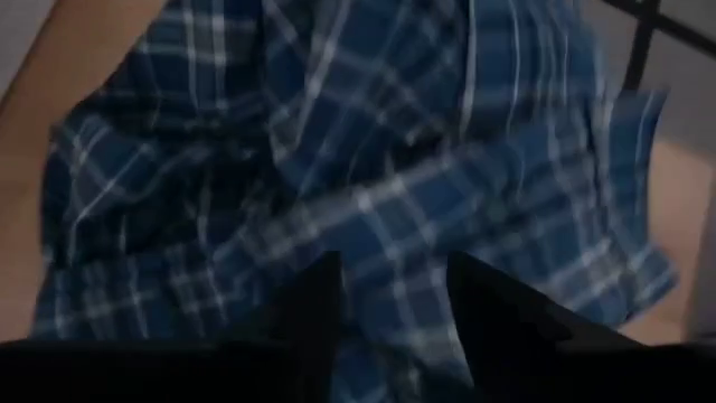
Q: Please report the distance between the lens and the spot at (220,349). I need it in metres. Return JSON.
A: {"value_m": 0.035}
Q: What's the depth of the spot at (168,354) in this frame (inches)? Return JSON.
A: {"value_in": 1.4}
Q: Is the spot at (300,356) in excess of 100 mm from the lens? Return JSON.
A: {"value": false}
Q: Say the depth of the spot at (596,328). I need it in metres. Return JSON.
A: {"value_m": 0.062}
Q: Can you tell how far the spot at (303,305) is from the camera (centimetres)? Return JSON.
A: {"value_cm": 7.0}
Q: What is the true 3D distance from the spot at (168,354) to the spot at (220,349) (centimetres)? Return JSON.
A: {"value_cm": 0.5}
